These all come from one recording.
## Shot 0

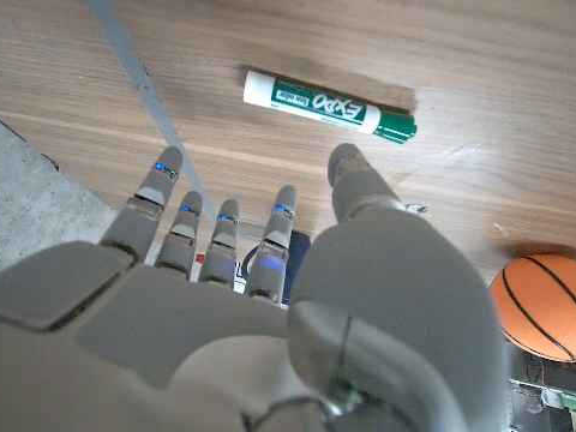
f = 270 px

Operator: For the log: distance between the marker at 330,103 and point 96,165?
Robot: 33.2 centimeters
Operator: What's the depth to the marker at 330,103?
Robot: 17.9 centimeters
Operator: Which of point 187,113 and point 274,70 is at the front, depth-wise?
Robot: Point 274,70
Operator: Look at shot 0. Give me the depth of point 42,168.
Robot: 35.1 centimeters
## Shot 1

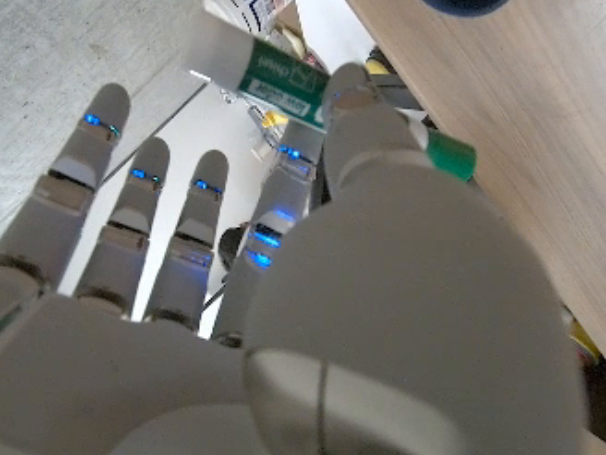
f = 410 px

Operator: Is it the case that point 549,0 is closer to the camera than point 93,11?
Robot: Yes
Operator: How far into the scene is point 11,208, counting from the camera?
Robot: 128.6 centimeters
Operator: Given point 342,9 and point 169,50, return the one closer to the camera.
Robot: Point 342,9
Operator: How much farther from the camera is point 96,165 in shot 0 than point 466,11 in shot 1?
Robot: 13.0 centimeters
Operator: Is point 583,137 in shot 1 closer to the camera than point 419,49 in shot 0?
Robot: No
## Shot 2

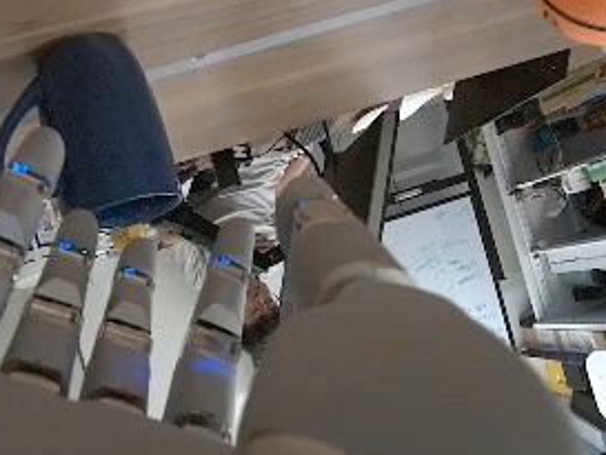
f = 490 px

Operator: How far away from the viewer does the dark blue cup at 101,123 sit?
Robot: 29.0 centimeters
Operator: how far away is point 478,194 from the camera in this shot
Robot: 255.5 centimeters
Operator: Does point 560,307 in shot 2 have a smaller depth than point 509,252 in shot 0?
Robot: No
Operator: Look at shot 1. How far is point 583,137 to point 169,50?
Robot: 123.7 centimeters
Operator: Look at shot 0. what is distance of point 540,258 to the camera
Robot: 34.3 centimeters
